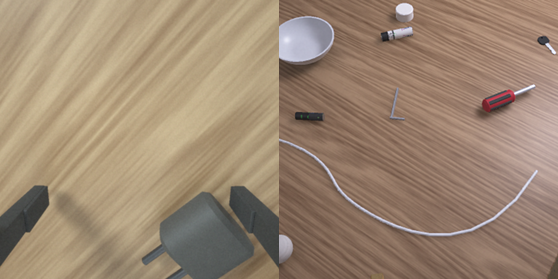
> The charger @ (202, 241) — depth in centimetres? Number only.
11.5
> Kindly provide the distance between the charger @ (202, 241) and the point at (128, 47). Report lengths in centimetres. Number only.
9.7
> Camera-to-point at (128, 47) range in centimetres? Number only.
11.5
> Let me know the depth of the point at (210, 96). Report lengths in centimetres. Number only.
12.1
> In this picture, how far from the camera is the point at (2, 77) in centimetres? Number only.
12.0
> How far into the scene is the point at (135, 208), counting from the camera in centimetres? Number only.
13.8
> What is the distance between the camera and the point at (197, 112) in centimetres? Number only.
12.3
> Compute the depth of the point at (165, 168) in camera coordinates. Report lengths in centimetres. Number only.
13.1
